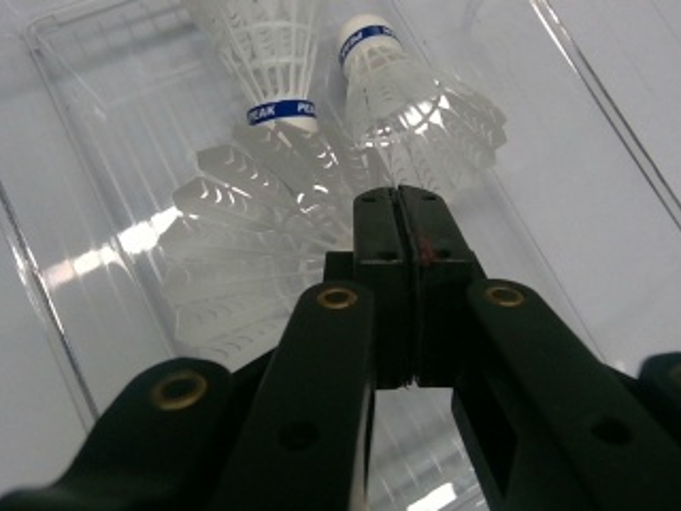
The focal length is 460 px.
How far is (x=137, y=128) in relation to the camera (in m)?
0.196

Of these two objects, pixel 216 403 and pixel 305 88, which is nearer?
pixel 216 403

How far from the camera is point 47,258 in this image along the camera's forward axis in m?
0.183

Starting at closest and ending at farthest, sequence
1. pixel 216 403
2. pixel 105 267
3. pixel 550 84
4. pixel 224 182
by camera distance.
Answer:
pixel 216 403
pixel 224 182
pixel 105 267
pixel 550 84

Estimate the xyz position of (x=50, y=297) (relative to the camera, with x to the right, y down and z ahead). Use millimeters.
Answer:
(-109, 16, 180)

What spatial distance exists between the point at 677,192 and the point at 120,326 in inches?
9.74

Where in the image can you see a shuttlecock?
(239, 245)

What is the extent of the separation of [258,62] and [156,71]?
64mm

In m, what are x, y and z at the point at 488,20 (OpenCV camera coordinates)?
(0.071, -0.113, 0.217)

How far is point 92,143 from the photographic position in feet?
0.636

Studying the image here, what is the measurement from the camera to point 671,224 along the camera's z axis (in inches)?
7.88

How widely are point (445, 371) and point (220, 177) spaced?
0.108m

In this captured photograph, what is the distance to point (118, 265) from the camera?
18.4cm

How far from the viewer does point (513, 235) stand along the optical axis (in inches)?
7.67

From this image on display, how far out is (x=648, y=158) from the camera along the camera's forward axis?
207 mm

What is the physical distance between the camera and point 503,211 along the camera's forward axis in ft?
0.645

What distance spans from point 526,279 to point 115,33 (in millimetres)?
206
